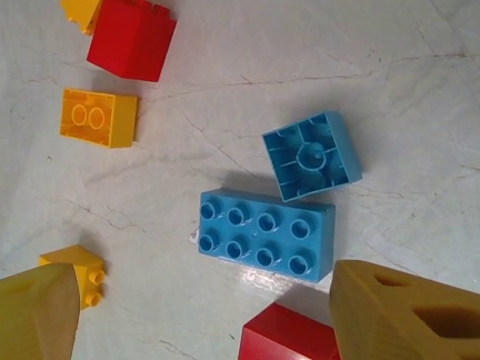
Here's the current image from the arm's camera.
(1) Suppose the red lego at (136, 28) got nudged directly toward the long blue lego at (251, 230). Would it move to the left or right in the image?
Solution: Right.
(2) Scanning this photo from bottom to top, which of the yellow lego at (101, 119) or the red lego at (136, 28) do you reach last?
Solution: The red lego.
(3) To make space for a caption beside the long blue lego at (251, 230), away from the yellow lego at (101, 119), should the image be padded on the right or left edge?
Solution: Right.
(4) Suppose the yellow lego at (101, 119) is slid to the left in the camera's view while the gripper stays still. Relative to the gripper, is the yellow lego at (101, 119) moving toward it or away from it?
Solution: Away from it.
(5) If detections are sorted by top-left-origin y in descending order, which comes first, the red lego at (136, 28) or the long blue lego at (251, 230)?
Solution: The long blue lego.
